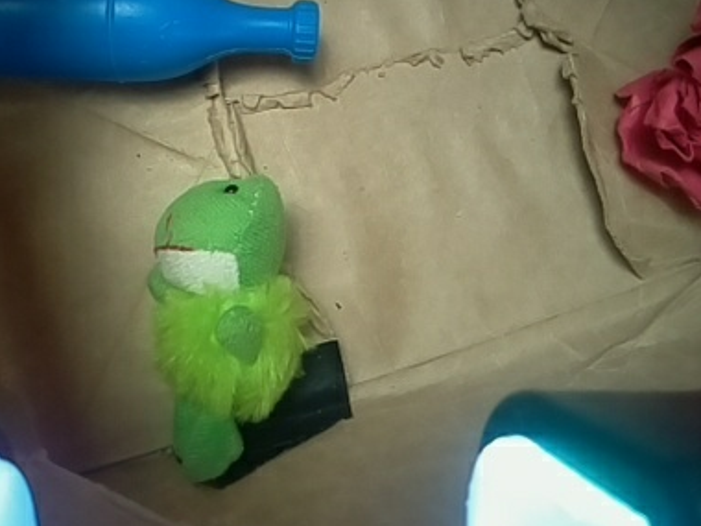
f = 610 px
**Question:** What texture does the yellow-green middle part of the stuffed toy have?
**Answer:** fluffy and furry

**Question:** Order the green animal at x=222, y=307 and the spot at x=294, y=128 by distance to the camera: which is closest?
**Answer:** the green animal at x=222, y=307

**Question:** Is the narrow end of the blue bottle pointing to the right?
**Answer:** yes

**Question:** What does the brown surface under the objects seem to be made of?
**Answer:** It seems to be made of brown paper or cardboard.

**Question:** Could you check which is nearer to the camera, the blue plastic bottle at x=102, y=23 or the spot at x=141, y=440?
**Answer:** the blue plastic bottle at x=102, y=23

